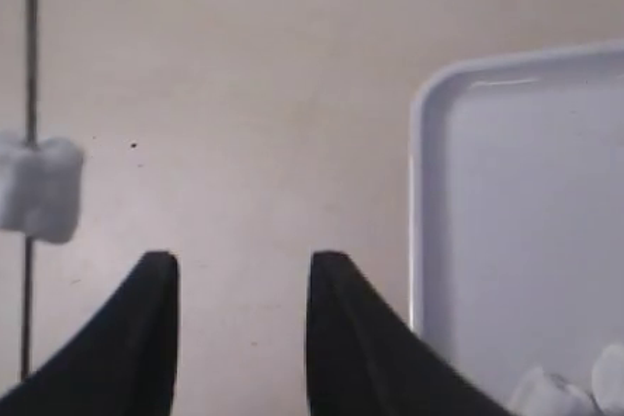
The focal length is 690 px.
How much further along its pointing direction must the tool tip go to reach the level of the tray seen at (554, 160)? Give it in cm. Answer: 19.9 cm.
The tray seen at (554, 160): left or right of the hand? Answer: Right.
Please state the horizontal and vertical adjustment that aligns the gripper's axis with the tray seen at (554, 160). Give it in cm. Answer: 14.8 cm right, then 6.3 cm down.
